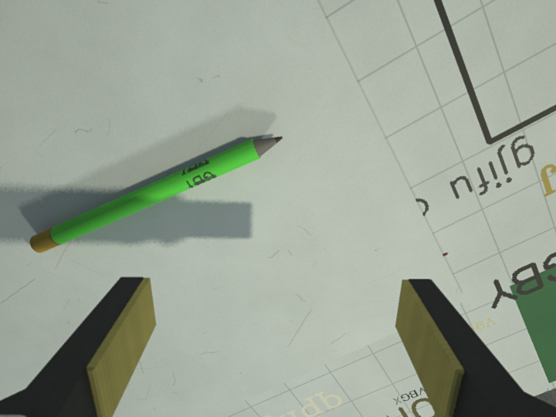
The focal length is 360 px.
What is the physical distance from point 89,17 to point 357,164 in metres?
0.110

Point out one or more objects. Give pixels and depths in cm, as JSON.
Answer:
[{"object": "pen", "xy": [153, 193], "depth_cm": 14.3}]

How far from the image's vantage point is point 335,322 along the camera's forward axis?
0.178 m

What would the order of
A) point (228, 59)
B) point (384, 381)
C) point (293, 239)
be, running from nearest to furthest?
point (228, 59) < point (293, 239) < point (384, 381)

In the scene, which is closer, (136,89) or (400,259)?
(136,89)

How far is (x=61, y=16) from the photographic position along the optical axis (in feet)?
0.412

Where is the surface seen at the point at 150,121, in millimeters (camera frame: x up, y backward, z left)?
(33, -140, 49)

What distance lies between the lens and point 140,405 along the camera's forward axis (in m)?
0.199

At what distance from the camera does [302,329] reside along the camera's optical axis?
17.9 cm

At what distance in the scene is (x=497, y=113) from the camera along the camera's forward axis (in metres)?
0.142

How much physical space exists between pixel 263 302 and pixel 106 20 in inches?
5.12

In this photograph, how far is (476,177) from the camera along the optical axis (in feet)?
0.499

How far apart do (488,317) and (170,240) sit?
0.158 m

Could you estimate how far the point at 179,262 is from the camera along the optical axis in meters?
0.164

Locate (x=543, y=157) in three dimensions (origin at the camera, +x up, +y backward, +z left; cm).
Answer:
(2.1, -14.9, -10.8)

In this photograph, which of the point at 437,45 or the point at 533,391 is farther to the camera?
the point at 533,391

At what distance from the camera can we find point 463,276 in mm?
171

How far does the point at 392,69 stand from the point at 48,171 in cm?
14.0
